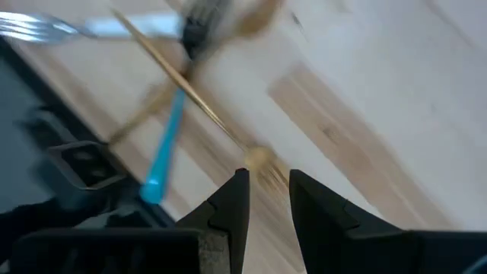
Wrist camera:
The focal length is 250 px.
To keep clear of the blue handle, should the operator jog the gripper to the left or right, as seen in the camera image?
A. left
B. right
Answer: B
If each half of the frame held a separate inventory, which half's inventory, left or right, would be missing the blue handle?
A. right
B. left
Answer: A
